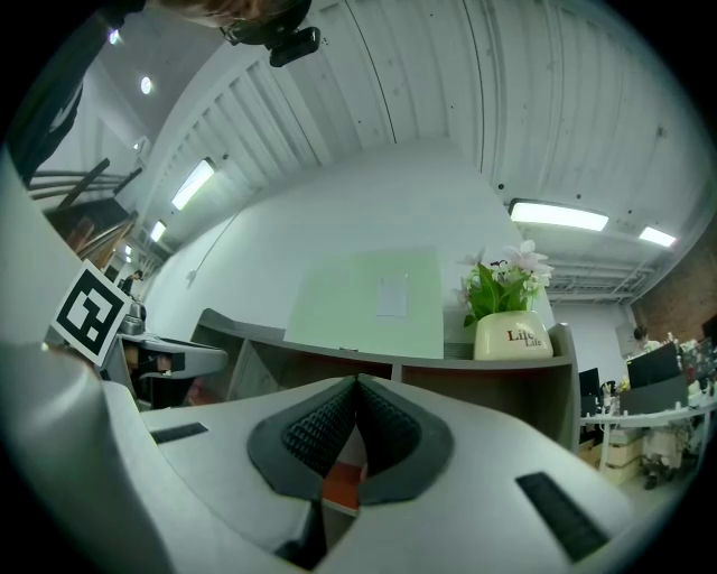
| depth of the spot at (467, 202) | 52.6 cm |
| the spot at (388, 320) vs the spot at (347, 302) nearer camera | the spot at (388, 320) |
| the spot at (475, 147) range from camera | 104.1 cm |
